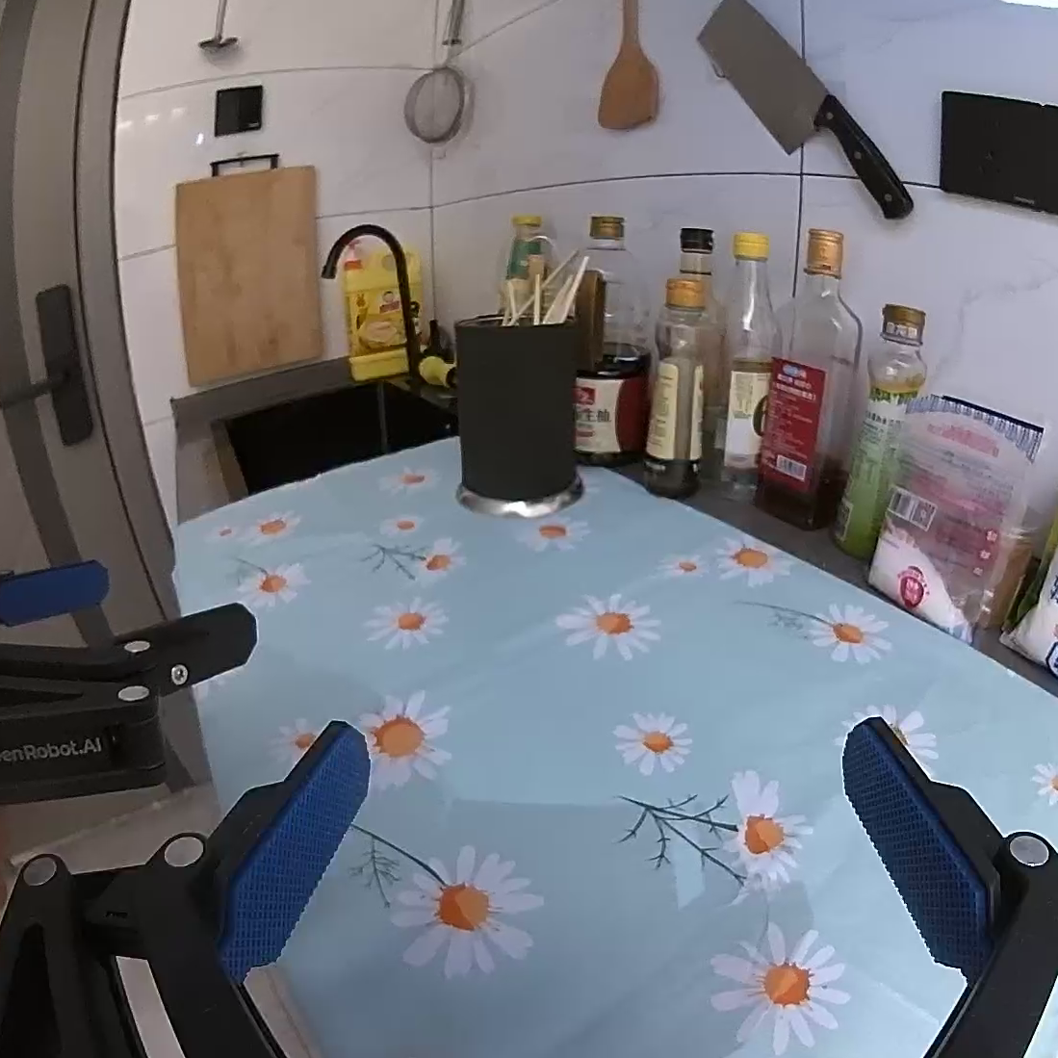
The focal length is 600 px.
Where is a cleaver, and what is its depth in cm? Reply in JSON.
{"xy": [757, 61], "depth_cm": 38.9}
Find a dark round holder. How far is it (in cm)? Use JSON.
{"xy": [516, 374], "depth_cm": 45.9}
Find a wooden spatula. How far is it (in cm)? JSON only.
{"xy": [629, 95], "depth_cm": 51.9}
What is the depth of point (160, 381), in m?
0.777
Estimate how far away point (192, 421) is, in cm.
81.1
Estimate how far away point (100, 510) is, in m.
0.798
